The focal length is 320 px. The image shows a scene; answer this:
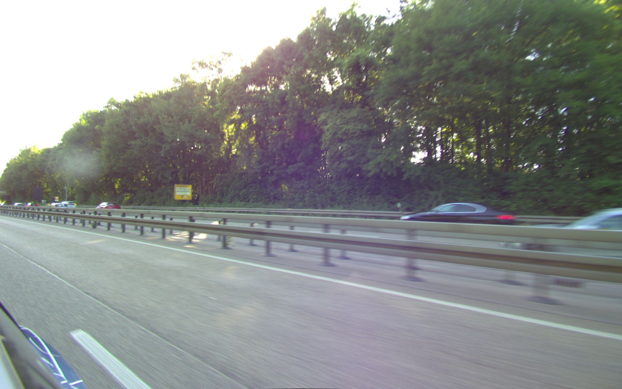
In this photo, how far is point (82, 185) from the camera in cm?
6964

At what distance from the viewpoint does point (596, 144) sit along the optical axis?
20141 millimetres

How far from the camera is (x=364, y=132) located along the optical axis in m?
27.8

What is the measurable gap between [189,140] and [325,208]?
1937cm

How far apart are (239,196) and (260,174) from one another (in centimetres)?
588

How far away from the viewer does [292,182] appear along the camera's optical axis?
3172 centimetres

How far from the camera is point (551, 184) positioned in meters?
17.8

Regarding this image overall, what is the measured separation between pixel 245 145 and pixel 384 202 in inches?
691

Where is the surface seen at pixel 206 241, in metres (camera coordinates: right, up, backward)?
(-4.06, -1.90, -13.21)

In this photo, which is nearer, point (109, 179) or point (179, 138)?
point (179, 138)

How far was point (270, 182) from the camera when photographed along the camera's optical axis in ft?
108

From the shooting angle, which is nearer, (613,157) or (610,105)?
(610,105)

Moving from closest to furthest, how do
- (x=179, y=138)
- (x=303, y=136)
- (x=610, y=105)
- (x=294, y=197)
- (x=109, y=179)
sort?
(x=610, y=105)
(x=294, y=197)
(x=303, y=136)
(x=179, y=138)
(x=109, y=179)

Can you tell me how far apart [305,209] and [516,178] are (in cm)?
1686

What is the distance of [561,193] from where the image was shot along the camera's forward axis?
1733 cm

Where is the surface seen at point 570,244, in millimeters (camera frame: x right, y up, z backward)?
(4727, -890, -5769)

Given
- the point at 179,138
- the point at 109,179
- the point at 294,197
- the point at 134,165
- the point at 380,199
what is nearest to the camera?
the point at 380,199

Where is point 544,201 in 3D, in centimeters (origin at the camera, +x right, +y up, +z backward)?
(1360, -44, -1847)

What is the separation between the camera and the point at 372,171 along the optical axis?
73.4 feet

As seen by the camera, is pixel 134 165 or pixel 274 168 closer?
pixel 274 168

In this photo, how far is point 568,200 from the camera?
681 inches

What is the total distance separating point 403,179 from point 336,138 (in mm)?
6508

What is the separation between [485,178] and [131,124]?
46.3 meters
